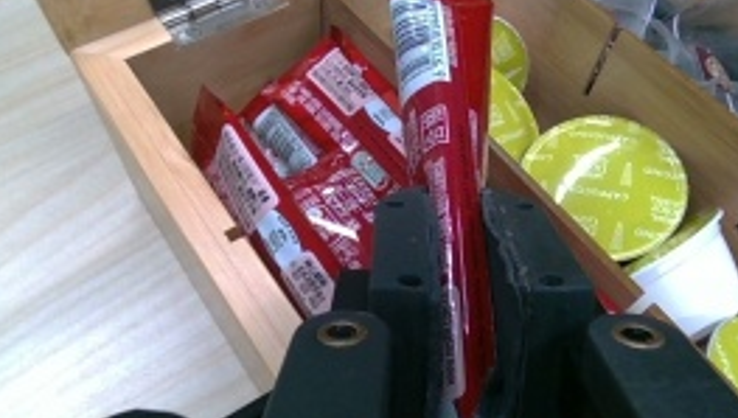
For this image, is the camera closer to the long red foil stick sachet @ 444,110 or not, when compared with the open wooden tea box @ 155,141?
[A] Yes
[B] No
[A] Yes
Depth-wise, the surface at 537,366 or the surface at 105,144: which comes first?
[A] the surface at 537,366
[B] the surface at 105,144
[A] the surface at 537,366
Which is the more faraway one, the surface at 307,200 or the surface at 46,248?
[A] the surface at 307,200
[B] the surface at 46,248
[B] the surface at 46,248
